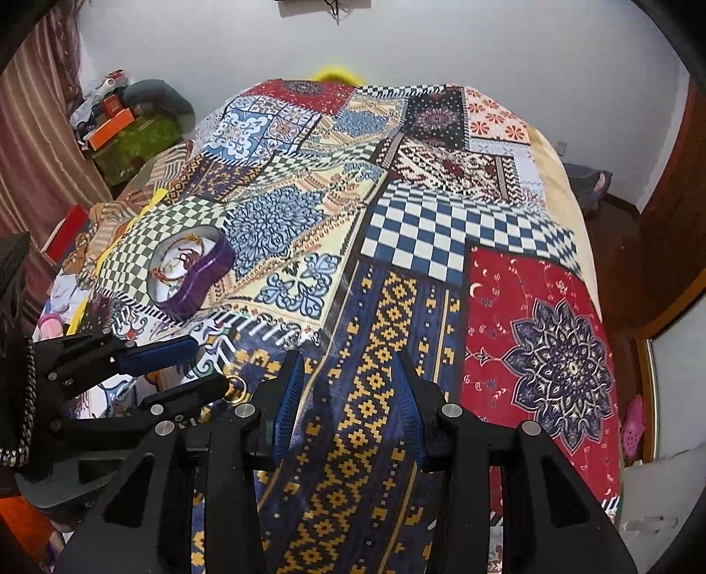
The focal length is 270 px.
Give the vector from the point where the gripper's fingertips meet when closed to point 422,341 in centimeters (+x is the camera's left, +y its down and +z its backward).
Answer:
(-5.0, -0.4, -4.3)

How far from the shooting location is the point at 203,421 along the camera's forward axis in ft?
0.454

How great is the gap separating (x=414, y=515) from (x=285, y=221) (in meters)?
0.265

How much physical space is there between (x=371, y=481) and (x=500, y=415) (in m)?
0.085

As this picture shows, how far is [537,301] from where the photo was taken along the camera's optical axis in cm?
17.7

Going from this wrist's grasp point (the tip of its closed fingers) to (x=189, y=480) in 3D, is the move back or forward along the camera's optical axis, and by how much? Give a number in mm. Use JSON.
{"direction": "back", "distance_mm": 71}

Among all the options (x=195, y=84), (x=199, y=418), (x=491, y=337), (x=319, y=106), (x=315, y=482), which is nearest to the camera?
(x=315, y=482)

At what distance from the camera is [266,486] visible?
112 millimetres

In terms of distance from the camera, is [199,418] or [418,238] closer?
[199,418]

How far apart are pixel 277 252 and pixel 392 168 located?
0.191 metres

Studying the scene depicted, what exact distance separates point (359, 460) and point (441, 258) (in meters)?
0.158

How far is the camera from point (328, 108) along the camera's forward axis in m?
0.516

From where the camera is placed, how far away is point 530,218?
232 mm

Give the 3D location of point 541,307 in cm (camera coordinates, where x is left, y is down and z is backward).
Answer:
(-15.5, 1.2, -17.4)

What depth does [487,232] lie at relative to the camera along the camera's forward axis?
0.733 feet

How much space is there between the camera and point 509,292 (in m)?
0.188

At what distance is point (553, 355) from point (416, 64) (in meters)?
1.305

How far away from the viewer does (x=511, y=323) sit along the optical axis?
0.563ft

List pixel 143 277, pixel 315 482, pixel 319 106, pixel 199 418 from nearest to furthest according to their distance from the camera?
pixel 315 482
pixel 199 418
pixel 143 277
pixel 319 106

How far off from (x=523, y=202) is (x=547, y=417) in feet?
1.088

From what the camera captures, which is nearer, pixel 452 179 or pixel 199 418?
pixel 199 418

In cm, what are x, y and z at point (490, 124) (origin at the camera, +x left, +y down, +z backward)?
(-29.0, -33.2, -40.9)

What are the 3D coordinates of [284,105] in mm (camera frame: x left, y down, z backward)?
(129, -406, -482)

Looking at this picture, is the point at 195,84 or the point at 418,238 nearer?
the point at 418,238

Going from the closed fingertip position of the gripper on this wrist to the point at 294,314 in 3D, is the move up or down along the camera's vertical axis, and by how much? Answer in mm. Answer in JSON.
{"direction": "up", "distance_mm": 21}

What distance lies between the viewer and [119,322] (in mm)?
233

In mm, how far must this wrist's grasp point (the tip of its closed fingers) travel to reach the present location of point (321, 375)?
31
